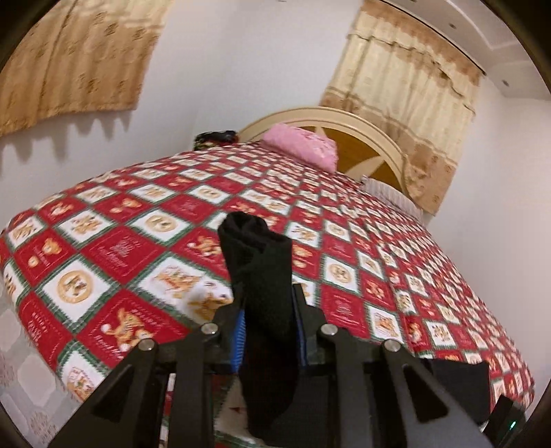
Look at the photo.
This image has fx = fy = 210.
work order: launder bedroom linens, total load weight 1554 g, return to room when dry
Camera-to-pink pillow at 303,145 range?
138.3 centimetres
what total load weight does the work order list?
the work order lists a total load weight of 1554 g.
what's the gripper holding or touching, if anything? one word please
cloth
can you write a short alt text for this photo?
a robot gripper in a bedroom with patterned curtains and a bed covered in a red patchwork-style bedspread.
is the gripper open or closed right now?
mostly closed
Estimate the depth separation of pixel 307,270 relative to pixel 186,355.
31.9 centimetres
